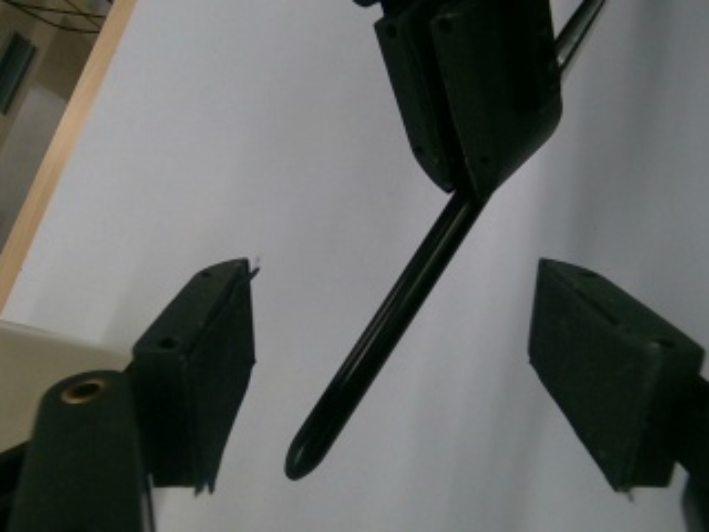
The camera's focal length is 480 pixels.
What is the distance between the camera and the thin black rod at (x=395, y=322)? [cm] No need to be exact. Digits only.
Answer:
10
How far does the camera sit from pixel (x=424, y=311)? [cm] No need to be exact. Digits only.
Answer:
19
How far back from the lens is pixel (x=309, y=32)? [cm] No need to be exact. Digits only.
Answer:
29
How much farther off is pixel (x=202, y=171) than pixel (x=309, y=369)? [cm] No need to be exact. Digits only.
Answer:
8
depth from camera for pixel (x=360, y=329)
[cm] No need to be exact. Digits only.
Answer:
20
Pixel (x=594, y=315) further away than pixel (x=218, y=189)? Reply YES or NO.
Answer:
NO.
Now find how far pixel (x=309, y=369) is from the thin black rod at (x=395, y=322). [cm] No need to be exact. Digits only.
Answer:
12
